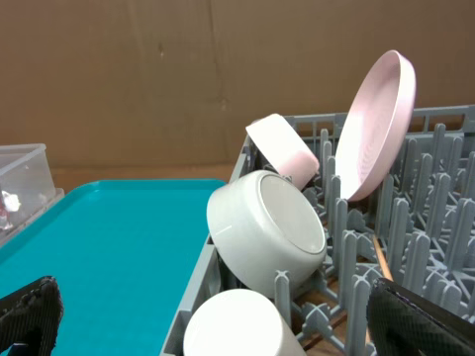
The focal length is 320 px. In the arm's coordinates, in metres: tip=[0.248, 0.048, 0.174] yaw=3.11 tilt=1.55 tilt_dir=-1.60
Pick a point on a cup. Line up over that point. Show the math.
Cup: pixel (236, 326)
Where the gripper would land: below the picture
Error right in the picture ~ 0.003 m
Error up in the picture ~ 0.052 m
Picture right, in the arm's axes = (cos(yaw), sin(yaw)) = (cos(3.11), sin(3.11)) = (-1.000, 0.032)
Picture up, in the arm's axes = (-sin(yaw), cos(yaw)) = (-0.032, -1.000)
Move = error right * picture right + error up * picture up = 0.003 * (-1.000, 0.032) + 0.052 * (-0.032, -1.000) = (-0.005, -0.052) m
Target = tip + move = (0.248, 0.048) + (-0.005, -0.052) = (0.243, -0.004) m
Distance to move = sqrt((-0.005)**2 + (-0.052)**2) = 0.052 m
Lined up to begin with (within 0.02 m)? 0.052 >= 0.02, so no
